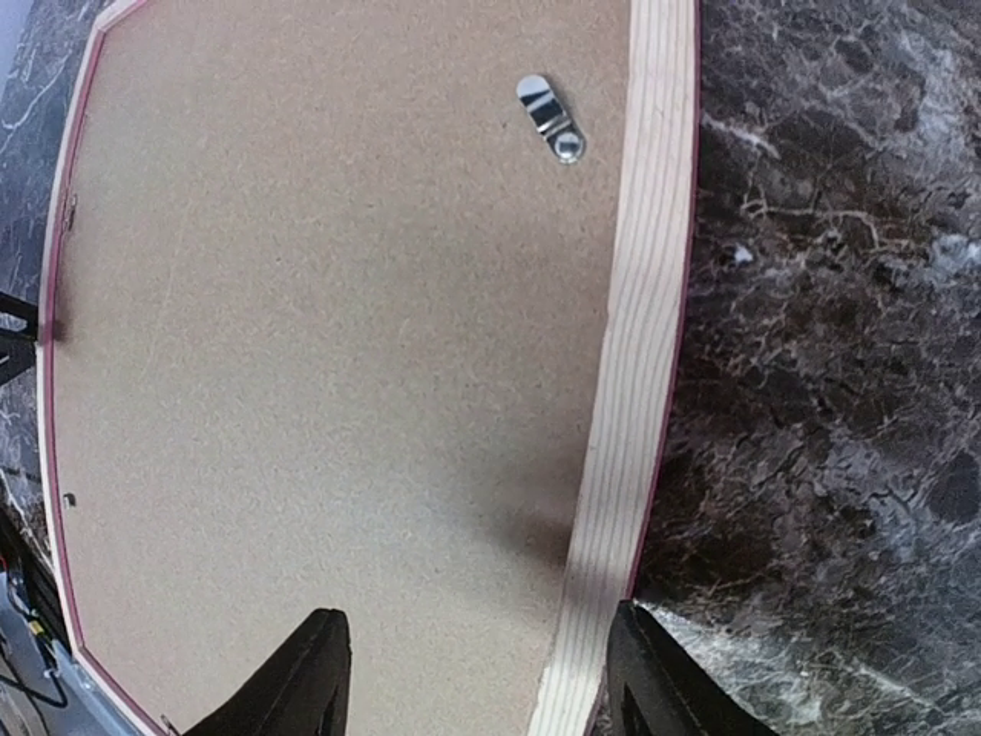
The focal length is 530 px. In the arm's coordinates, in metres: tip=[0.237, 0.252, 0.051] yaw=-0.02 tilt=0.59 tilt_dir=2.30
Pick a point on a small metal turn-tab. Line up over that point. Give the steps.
Small metal turn-tab: at (543, 106)
Where the gripper would land: (533, 576)
Error right in the image ≈ 0.005 m
Error up in the image ≈ 0.115 m
Image right, in the arm's axes = (cos(yaw), sin(yaw)) = (cos(-0.02), sin(-0.02)) = (1.000, -0.020)
Image up, in the arm's axes = (-sin(yaw), cos(yaw)) = (0.020, 1.000)
Move = error right · image right + error up · image up = 0.005 · (1.000, -0.020) + 0.115 · (0.020, 1.000) = (0.007, 0.115) m
Goal = tip + move = (0.237, 0.252) + (0.007, 0.115) = (0.244, 0.367) m
Distance to move = √(0.007² + 0.115²) = 0.115 m
Lined up before the move (within 0.02 m)? 0.115 ≥ 0.02, so no
